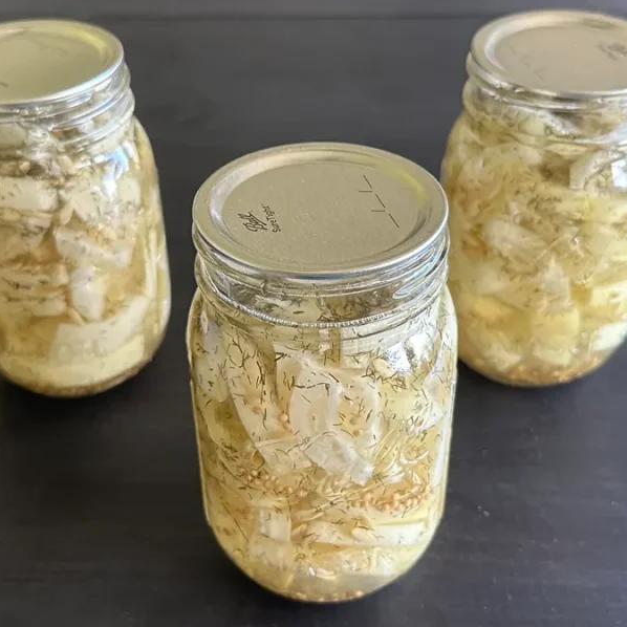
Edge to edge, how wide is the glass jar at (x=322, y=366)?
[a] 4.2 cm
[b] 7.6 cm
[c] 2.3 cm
b

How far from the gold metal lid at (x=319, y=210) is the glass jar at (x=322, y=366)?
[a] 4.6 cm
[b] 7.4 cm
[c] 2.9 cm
a

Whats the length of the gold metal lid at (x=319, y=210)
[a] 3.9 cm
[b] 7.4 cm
b

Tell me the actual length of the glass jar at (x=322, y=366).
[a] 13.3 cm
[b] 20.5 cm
a

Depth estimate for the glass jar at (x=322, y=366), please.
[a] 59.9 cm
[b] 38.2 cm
b

